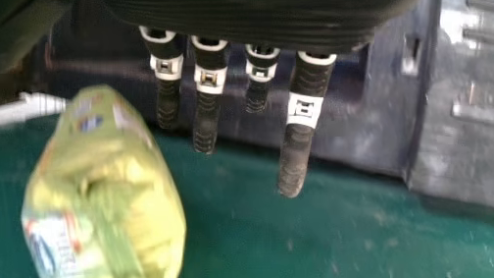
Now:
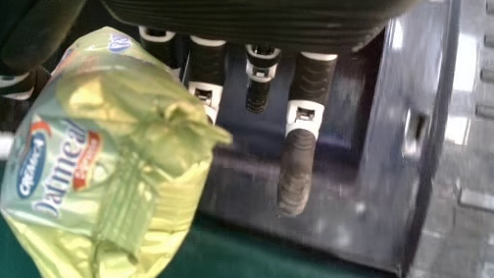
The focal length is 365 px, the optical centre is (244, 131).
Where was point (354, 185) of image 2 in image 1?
[360, 102]
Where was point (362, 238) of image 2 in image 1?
[370, 149]
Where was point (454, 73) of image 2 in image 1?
[442, 0]
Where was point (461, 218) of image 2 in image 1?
[454, 129]
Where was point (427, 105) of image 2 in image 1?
[421, 27]
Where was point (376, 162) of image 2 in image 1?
[379, 81]
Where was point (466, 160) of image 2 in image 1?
[456, 78]
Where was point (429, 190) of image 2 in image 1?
[425, 104]
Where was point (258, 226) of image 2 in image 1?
[279, 145]
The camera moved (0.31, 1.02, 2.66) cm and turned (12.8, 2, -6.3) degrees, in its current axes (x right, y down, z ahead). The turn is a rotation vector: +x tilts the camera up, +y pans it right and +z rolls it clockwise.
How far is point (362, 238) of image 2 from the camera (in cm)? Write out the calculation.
In image 1: (370, 149)
Lens distortion: too large to triangulate
Estimated depth: about 20.1 cm
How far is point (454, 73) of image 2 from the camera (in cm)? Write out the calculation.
In image 1: (442, 0)
Lens distortion: too large to triangulate
Estimated depth: about 16.0 cm
